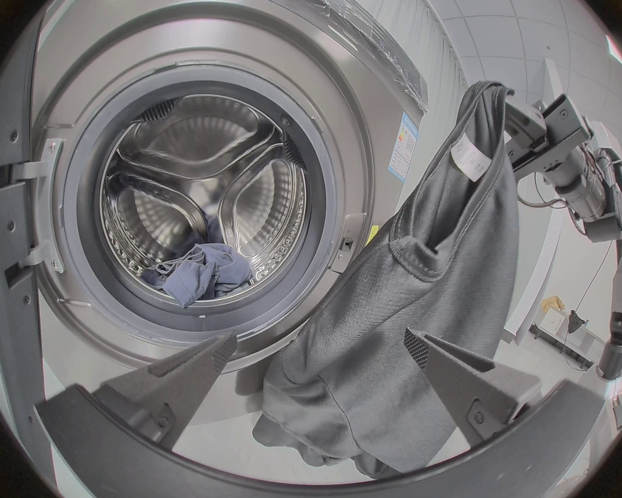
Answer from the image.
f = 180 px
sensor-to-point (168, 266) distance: 25.7 cm
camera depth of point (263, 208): 51.1 cm
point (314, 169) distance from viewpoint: 21.0 cm
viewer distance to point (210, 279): 28.7 cm
